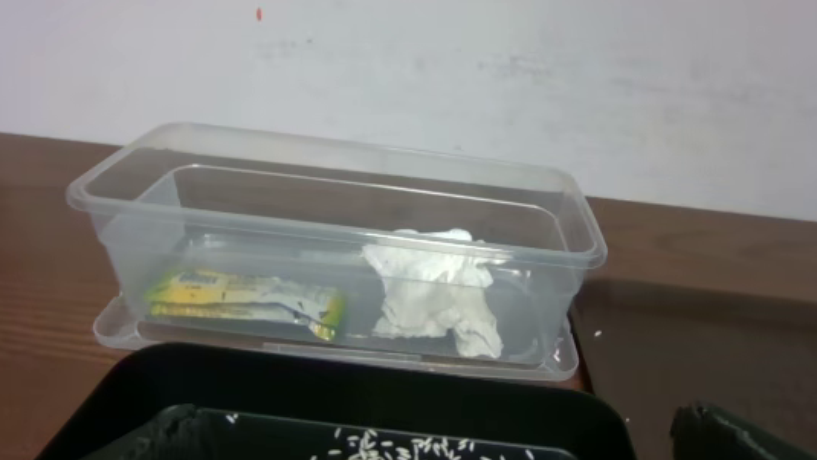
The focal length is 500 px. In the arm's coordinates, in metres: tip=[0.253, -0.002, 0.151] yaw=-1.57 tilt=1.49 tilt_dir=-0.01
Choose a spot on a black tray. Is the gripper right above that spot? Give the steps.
Black tray: at (300, 398)
Where the gripper would land: below the picture
Gap right in the picture ≈ -0.061 m
Gap up in the picture ≈ 0.136 m
Picture right, in the arm's axes = (cos(yaw), sin(yaw)) = (cos(-1.57), sin(-1.57)) = (0.001, -1.000)
Picture up, in the arm's axes = (-sin(yaw), cos(yaw)) = (1.000, 0.001)
Move = gap right × picture right + gap up × picture up = -0.061 × (0.001, -1.000) + 0.136 × (1.000, 0.001) = (0.136, 0.061) m
Target = tip + move = (0.253, -0.002) + (0.136, 0.061) = (0.389, 0.059) m
Length of the move = √(0.136² + 0.061²) = 0.149 m
Lined up (within 0.02 m)? 0.149 ≥ 0.02, so no
